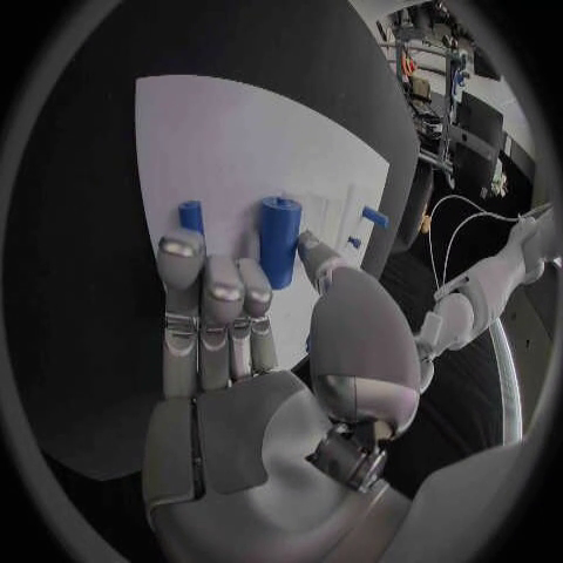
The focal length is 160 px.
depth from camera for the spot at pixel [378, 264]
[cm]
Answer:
approximately 52 cm
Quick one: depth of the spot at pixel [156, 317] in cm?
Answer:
approximately 11 cm
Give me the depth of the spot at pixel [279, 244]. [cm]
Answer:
approximately 12 cm
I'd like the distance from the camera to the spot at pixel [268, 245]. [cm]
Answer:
approximately 12 cm
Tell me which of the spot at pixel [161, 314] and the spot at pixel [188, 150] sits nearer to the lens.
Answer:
the spot at pixel [188, 150]
